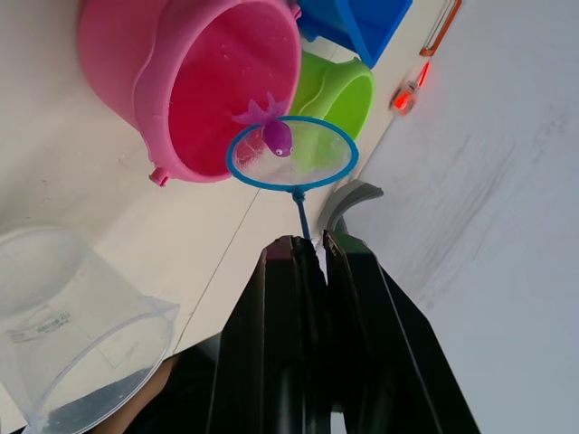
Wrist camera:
[request] Which has the larger distance to the camera, the point at (416, 264) or the point at (346, 165)?
[reply] Probably the point at (416, 264).
[request] the point at (476, 216) or the point at (20, 137) nearer to camera
[reply] That's the point at (20, 137).
[request] Camera distance of the pink fish @ (276, 136)?
[reply] The pink fish @ (276, 136) sits about 19.5 cm away.
